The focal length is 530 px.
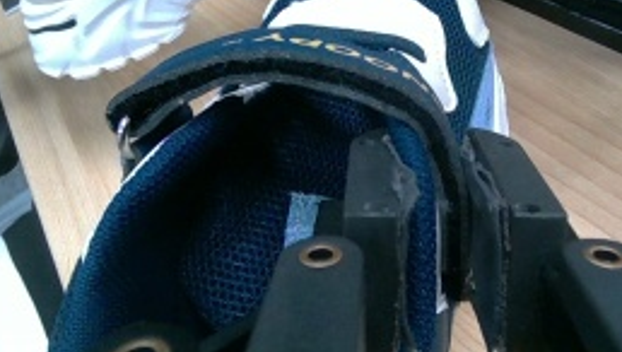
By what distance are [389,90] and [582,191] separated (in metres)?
0.158

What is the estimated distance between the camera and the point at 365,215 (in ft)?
0.246

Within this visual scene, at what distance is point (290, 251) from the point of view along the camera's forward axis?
0.072m

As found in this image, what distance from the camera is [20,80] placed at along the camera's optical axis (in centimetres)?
42.0

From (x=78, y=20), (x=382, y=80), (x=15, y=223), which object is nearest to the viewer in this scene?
(x=382, y=80)

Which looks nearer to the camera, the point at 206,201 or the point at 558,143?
the point at 206,201

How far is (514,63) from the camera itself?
0.263m

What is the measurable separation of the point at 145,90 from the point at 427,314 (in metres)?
0.064

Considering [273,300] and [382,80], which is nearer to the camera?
[273,300]

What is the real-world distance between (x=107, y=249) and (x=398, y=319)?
5.0 cm

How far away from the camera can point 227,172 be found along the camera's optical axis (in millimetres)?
120

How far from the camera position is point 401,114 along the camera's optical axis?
0.298 feet

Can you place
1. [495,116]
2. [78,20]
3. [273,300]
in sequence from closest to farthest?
[273,300]
[495,116]
[78,20]

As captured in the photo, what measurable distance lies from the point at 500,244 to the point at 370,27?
3.18 inches

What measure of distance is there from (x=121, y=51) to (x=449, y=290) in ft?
0.767

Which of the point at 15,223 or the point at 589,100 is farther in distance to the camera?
the point at 15,223

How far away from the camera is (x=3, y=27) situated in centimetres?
48.6

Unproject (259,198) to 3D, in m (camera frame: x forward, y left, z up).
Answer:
(0.124, 0.011, -0.005)

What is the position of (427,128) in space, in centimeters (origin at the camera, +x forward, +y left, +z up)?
(9.0, -2.1, 0.8)

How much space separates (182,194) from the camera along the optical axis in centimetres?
10.4

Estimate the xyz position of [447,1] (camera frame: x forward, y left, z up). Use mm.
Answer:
(152, -41, 53)

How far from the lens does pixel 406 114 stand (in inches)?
3.55

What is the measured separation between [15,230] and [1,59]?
0.465 ft
